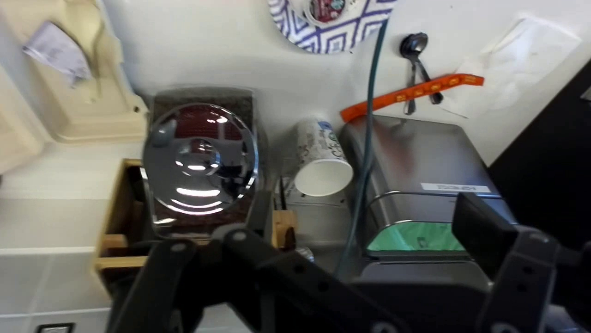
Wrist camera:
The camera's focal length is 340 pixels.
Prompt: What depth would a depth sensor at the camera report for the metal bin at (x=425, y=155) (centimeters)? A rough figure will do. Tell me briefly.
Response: From where the picture was taken, the metal bin at (x=425, y=155) is about 53 cm away.

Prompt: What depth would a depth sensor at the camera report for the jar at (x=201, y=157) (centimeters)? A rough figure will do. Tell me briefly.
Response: From where the picture was taken, the jar at (x=201, y=157) is about 39 cm away.

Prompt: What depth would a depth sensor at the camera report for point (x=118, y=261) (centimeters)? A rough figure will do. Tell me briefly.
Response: From where the picture was taken, point (x=118, y=261) is about 46 cm away.

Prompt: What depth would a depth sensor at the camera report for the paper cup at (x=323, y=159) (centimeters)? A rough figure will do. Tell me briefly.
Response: From where the picture was taken, the paper cup at (x=323, y=159) is about 45 cm away.

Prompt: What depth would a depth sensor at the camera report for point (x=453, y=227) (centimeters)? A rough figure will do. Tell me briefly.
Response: From where the picture was taken, point (x=453, y=227) is about 16 cm away.

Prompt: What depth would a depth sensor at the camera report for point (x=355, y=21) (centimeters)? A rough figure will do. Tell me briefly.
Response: From where the picture was taken, point (x=355, y=21) is about 40 cm away.

